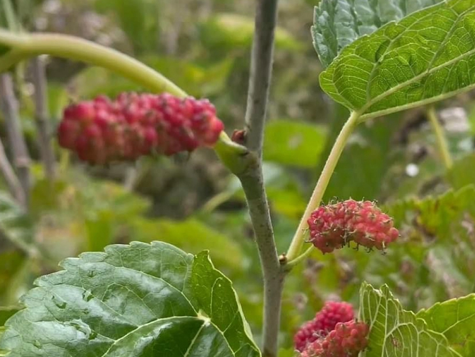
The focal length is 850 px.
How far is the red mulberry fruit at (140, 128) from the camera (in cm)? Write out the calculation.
Opposite edges: (56, 136), (216, 113)
Actual span ≈ 2.6 cm
Span in pixels = √((216 - 56)² + (136 - 113)²) = 162 px
Depth = focal length × actual span / span in pixels = 850 × 2.6 / 162 = 13.6 cm
